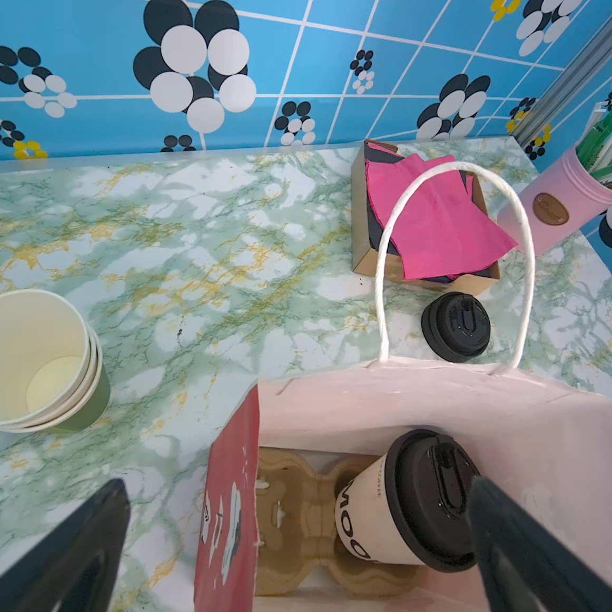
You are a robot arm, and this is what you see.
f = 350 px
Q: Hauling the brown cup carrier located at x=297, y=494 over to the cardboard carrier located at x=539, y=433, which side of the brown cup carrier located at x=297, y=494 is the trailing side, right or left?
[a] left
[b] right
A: [a]
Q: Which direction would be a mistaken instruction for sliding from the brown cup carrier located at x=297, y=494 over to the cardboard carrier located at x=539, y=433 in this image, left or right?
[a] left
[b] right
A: [a]
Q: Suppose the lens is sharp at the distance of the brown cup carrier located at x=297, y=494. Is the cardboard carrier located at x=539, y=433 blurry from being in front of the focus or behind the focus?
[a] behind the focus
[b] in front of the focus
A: [b]
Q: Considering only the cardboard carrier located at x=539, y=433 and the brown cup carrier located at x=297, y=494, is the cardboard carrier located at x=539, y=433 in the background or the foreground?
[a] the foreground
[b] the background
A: [a]
